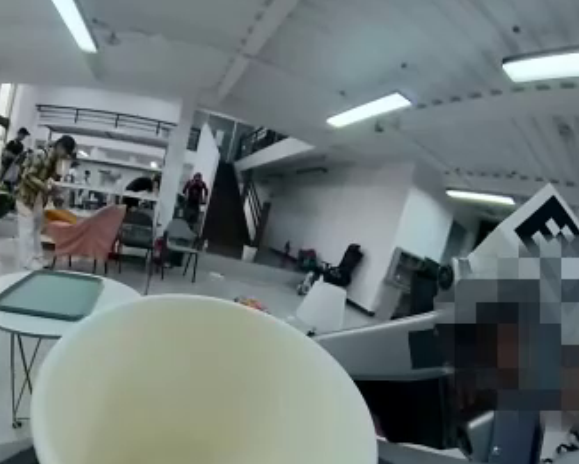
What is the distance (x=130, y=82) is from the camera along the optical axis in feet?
12.041

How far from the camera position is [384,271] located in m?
4.902

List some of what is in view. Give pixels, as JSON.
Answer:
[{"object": "cup", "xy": [208, 441]}]

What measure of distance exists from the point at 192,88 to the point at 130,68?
1.000 metres

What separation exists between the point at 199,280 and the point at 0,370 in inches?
116.62

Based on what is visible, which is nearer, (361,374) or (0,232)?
(361,374)

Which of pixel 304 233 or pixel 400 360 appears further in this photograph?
pixel 304 233

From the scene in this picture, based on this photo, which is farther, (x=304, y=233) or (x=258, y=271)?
(x=304, y=233)

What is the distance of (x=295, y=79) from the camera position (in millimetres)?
3382

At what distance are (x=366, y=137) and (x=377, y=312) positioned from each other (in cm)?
294.6

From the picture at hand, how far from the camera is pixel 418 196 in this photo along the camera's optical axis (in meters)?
5.014

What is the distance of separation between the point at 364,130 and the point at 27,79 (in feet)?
17.562

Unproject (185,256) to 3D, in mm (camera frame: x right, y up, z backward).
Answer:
(-1653, -359, -4143)

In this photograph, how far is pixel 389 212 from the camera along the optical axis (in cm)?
510.6

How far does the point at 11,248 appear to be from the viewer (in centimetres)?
237.7

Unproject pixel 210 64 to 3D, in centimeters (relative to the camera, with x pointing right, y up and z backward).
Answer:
(-88.1, 227.8, -341.7)

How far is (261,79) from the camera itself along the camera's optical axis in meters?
3.609

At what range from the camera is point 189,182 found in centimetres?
541.1
